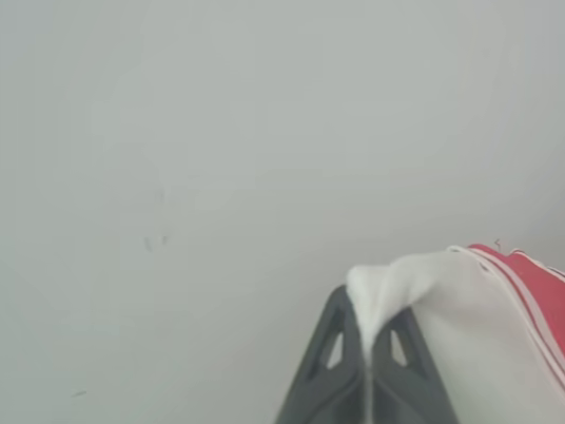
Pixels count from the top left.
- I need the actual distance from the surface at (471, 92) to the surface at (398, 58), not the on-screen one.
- 2.8 inches
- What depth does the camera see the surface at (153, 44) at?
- 14.3 inches
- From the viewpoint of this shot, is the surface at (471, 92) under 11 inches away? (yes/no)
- No
